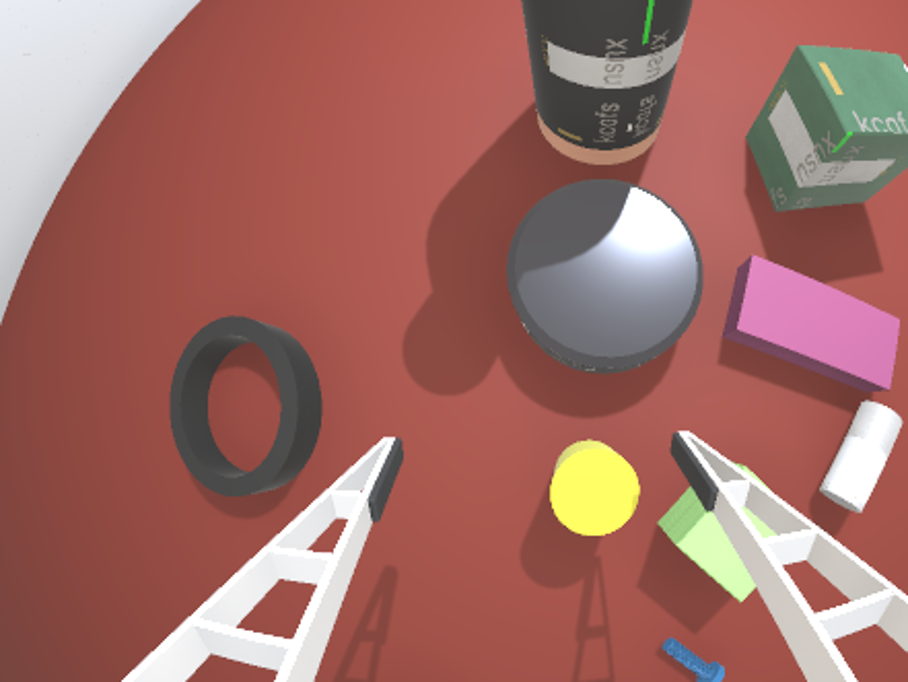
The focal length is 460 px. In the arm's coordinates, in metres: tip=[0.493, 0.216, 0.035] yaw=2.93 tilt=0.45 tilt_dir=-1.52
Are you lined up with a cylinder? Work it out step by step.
Cylinder: at (594, 489)
Going straight down, the gripper lands at: (550, 433)
Offset right in the picture ≈ 0.017 m
Offset up in the picture ≈ -0.018 m
Picture right, in the arm's axes = (cos(yaw), sin(yaw)) = (cos(2.93), sin(2.93)) = (-0.978, 0.210)
Picture up, in the arm's axes = (-sin(yaw), cos(yaw)) = (-0.210, -0.978)
Move = offset right * picture right + offset up * picture up = 0.017 * (-0.978, 0.210) + (-0.018) * (-0.210, -0.978) = (-0.013, 0.021) m
Target = tip + move = (0.493, 0.216) + (-0.013, 0.021) = (0.480, 0.237) m
Distance to move = sqrt((-0.013)^2 + 0.021^2) = 0.025 m
Lined up (within 0.02 m)? 0.025 >= 0.02, so no
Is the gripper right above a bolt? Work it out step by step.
Bolt: at (692, 660)
Going straight down, the gripper lands at: (550, 433)
Offset right in the picture ≈ 0.071 m
Offset up in the picture ≈ -0.117 m
Picture right, in the arm's axes = (cos(yaw), sin(yaw)) = (cos(2.93), sin(2.93)) = (-0.978, 0.210)
Picture up, in the arm's axes = (-sin(yaw), cos(yaw)) = (-0.210, -0.978)
Move = offset right * picture right + offset up * picture up = 0.071 * (-0.978, 0.210) + (-0.117) * (-0.210, -0.978) = (-0.045, 0.129) m
Target = tip + move = (0.493, 0.216) + (-0.045, 0.129) = (0.448, 0.345) m
Distance to move = sqrt((-0.045)^2 + 0.129^2) = 0.137 m
Lined up (within 0.02 m)? 0.137 >= 0.02, so no
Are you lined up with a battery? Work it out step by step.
Battery: at (861, 456)
Going straight down, the gripper lands at: (550, 433)
Offset right in the picture ≈ 0.151 m
Offset up in the picture ≈ -0.019 m
Picture right, in the arm's axes = (cos(yaw), sin(yaw)) = (cos(2.93), sin(2.93)) = (-0.978, 0.210)
Picture up, in the arm's axes = (-sin(yaw), cos(yaw)) = (-0.210, -0.978)
Move = offset right * picture right + offset up * picture up = 0.151 * (-0.978, 0.210) + (-0.019) * (-0.210, -0.978) = (-0.144, 0.050) m
Target = tip + move = (0.493, 0.216) + (-0.144, 0.050) = (0.349, 0.266) m
Distance to move = sqrt((-0.144)^2 + 0.050^2) = 0.152 m
Lined up (within 0.02 m)? 0.152 >= 0.02, so no
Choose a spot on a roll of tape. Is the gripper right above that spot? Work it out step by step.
Roll of tape: at (194, 406)
Going straight down, the gripper lands at: (550, 433)
Offset right in the picture ≈ -0.205 m
Offset up in the picture ≈ 0.012 m
Picture right, in the arm's axes = (cos(yaw), sin(yaw)) = (cos(2.93), sin(2.93)) = (-0.978, 0.210)
Picture up, in the arm's axes = (-sin(yaw), cos(yaw)) = (-0.210, -0.978)
Move = offset right * picture right + offset up * picture up = -0.205 * (-0.978, 0.210) + 0.012 * (-0.210, -0.978) = (0.198, -0.055) m
Target = tip + move = (0.493, 0.216) + (0.198, -0.055) = (0.691, 0.161) m
Distance to move = sqrt(0.198^2 + (-0.055)^2) = 0.205 m
Lined up (within 0.02 m)? 0.205 >= 0.02, so no
